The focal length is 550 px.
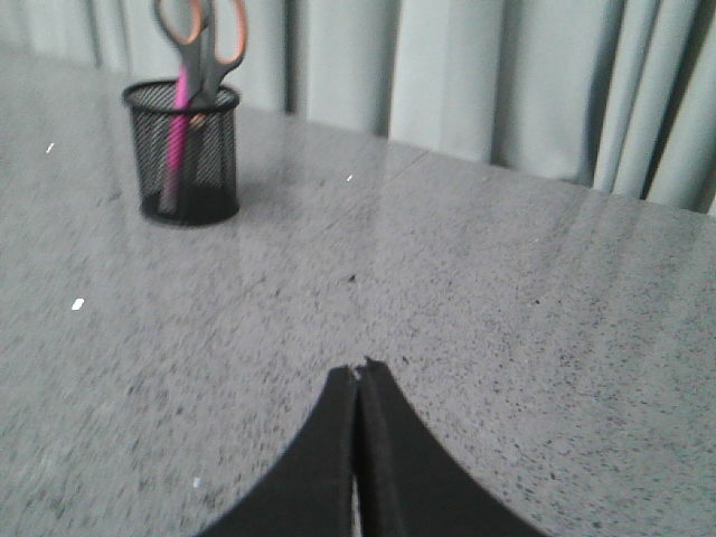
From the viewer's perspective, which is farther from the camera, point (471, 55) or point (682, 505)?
point (471, 55)

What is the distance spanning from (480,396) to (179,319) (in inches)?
7.36

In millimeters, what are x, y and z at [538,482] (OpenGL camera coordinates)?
(82, -105, -257)

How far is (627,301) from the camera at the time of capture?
1.296 feet

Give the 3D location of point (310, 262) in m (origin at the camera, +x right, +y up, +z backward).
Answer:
(-0.039, -0.004, -0.411)

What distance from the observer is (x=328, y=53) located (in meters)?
0.656

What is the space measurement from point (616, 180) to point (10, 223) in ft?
1.842

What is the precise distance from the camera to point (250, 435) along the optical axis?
268 mm

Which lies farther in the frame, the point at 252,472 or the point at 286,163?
the point at 286,163

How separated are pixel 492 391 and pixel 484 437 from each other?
1.38 inches

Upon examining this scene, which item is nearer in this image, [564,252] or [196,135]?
[196,135]

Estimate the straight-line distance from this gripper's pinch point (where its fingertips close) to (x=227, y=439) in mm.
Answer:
171

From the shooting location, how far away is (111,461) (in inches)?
9.86

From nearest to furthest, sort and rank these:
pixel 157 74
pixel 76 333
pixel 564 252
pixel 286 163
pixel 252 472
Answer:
1. pixel 252 472
2. pixel 76 333
3. pixel 564 252
4. pixel 286 163
5. pixel 157 74

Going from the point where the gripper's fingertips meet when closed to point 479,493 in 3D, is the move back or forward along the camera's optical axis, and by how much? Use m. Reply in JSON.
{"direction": "back", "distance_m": 0.049}

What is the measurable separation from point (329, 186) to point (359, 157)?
0.084 meters

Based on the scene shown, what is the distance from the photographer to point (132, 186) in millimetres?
502

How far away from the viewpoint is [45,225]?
0.431 meters

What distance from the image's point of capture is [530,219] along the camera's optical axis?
501 mm

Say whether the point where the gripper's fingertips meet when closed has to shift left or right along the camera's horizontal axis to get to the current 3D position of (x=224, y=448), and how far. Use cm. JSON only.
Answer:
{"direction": "left", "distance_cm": 6.6}

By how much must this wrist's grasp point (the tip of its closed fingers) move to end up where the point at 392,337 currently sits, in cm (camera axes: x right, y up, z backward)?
(1.8, -1.8, -22.4)

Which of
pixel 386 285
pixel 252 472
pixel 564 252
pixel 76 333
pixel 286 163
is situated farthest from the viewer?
pixel 286 163

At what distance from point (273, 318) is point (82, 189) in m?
0.258

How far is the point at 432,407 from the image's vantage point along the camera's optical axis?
293 mm

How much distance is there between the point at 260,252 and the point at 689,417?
296mm

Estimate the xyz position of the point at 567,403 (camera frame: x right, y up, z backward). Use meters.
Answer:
(0.113, -0.080, -0.302)

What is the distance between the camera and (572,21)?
1.800 ft
